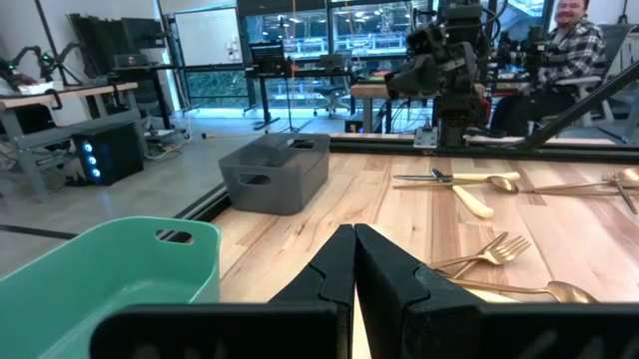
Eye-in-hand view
1. Of the point at (279, 97) and the point at (469, 36), which lies nearer to the camera? Format: JSON
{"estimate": "point at (469, 36)"}
2. What depth does the camera see the point at (232, 195) at (inches)? A rough figure will do. Format: JSON
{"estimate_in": 20}
3. Of the point at (472, 167) and the point at (502, 196), which lies nearer to the camera? Format: JSON
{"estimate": "point at (502, 196)"}
4. Need depth of the point at (423, 201) from the camera. I need it in inches. A rough figure will do. Format: JSON
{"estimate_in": 21}
5. Guess how far the point at (75, 277) is from the lens. I need it in inches. A rough figure will do. Format: JSON
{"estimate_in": 12}
6. what is distance between the point at (502, 196) and the point at (232, 195)
I need it in inches. A rough figure will do. Format: JSON
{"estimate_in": 17}
7. distance from the point at (279, 97) to the point at (469, 36) (inches)? A rough figure will do. Format: JSON
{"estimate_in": 166}
